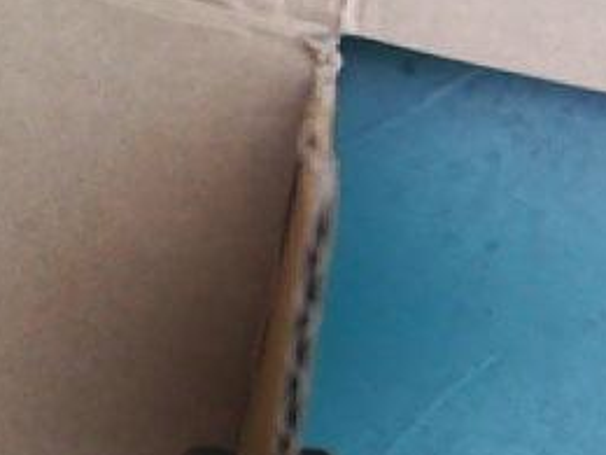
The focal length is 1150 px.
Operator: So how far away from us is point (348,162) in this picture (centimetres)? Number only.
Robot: 18.5
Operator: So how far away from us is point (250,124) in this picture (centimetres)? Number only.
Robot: 18.1
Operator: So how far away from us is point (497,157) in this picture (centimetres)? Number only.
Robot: 18.6
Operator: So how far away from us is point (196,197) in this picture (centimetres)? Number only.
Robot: 18.3
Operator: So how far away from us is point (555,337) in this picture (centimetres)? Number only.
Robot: 19.0
